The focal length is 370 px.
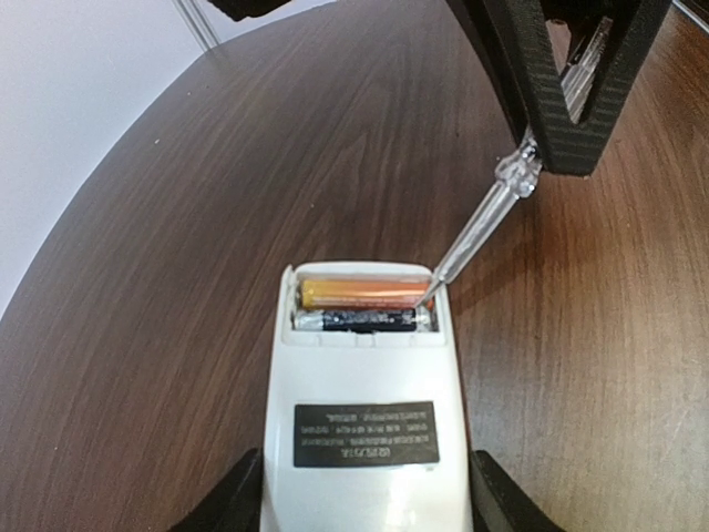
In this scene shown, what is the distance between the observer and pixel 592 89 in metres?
0.086

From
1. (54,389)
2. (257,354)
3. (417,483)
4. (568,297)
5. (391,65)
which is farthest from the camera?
(391,65)

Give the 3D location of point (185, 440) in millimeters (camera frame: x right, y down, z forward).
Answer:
(-74, 68, 132)

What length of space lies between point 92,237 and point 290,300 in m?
0.283

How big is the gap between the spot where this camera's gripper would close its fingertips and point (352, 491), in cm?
1.4

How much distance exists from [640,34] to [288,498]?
6.16 inches

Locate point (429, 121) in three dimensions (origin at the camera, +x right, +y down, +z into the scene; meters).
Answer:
(0.037, -0.087, 0.194)

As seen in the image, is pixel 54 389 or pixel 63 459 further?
pixel 54 389

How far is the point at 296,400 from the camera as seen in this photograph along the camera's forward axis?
0.093 metres

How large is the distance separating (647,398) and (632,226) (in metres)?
0.067

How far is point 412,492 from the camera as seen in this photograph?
3.13 inches

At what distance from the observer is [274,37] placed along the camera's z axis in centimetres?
43.4

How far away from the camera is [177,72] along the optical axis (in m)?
0.539

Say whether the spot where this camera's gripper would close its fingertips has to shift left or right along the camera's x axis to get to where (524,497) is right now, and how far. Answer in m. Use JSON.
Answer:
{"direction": "right", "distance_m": 0.034}

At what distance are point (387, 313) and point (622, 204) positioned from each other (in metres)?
0.107

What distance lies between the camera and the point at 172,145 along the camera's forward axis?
0.320 m

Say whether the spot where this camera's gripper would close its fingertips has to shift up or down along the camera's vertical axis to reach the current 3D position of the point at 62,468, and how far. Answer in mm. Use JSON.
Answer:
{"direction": "down", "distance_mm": 56}

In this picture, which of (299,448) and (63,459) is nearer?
(299,448)

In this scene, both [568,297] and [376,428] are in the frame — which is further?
[568,297]

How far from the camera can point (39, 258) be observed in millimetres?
327

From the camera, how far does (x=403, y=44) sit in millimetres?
271

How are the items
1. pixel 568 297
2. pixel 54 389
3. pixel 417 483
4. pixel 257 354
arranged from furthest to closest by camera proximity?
pixel 54 389
pixel 257 354
pixel 568 297
pixel 417 483

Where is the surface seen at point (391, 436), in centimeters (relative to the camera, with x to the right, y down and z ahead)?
(0.7, 4.0, 8.8)

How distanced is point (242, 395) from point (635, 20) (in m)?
0.185

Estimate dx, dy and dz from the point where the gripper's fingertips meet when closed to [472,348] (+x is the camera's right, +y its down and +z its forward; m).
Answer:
(0.035, -0.029, 0.024)

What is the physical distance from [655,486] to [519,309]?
0.242 ft

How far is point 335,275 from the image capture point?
123mm
